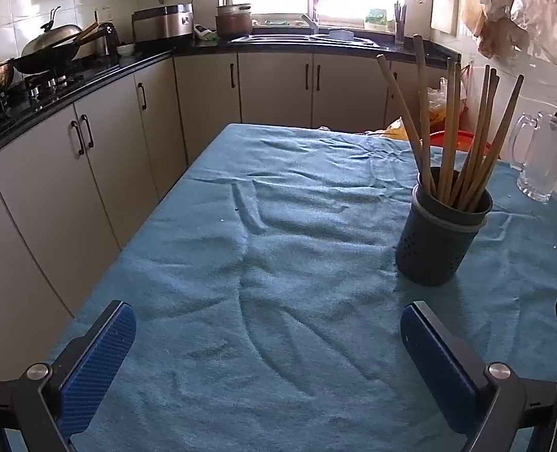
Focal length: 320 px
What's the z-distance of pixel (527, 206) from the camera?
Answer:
Roughly 42.0 cm from the viewpoint.
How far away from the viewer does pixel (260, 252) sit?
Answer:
I'd estimate 34.3 cm.
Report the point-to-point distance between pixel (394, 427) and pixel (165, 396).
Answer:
My estimate is 18.0 cm.
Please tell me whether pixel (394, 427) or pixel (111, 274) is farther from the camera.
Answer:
That would be pixel (111, 274).
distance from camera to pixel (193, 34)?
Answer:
151.9 cm.
